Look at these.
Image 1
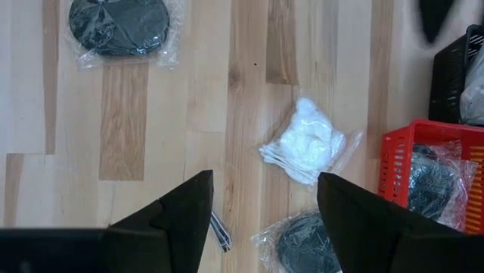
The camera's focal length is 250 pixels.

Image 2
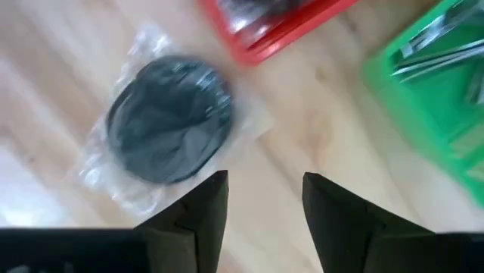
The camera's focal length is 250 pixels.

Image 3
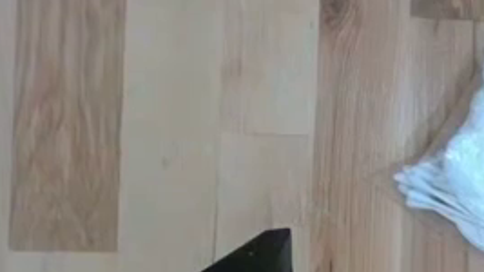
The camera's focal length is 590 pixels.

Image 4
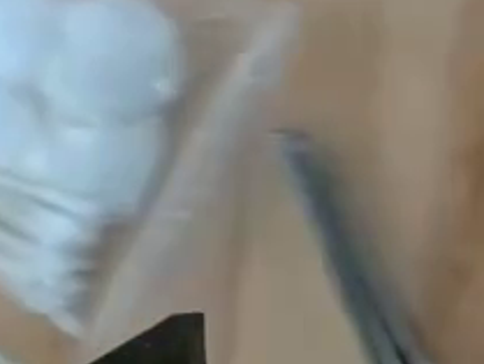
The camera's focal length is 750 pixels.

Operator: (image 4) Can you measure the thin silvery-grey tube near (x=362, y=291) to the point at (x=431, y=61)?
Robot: The 3D distance between the thin silvery-grey tube near (x=362, y=291) and the point at (x=431, y=61) comes to 0.054 m.
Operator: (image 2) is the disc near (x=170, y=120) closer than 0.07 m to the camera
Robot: no
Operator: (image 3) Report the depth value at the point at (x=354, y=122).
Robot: The depth at the point at (x=354, y=122) is 0.275 m.
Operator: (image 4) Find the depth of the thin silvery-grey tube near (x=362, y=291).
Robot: The depth at the thin silvery-grey tube near (x=362, y=291) is 0.165 m.
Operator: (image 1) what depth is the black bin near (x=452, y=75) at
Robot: Seen from the camera, the black bin near (x=452, y=75) lies at a depth of 0.279 m.
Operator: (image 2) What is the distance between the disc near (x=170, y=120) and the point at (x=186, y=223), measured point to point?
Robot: The distance separating the disc near (x=170, y=120) and the point at (x=186, y=223) is roughly 0.121 m.
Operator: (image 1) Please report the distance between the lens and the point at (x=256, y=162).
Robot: The picture puts the point at (x=256, y=162) at a depth of 0.284 m.
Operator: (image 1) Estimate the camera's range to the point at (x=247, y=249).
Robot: From the lens, the point at (x=247, y=249) is about 0.283 m away.
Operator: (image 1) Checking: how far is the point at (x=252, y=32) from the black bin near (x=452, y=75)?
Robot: A straight line from the point at (x=252, y=32) to the black bin near (x=452, y=75) would be 0.236 m long.
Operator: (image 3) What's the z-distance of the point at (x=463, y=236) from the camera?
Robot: The distance from the camera to the point at (x=463, y=236) is 0.265 m.
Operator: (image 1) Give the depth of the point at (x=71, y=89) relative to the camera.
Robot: From where the picture was taken, the point at (x=71, y=89) is about 0.254 m away.
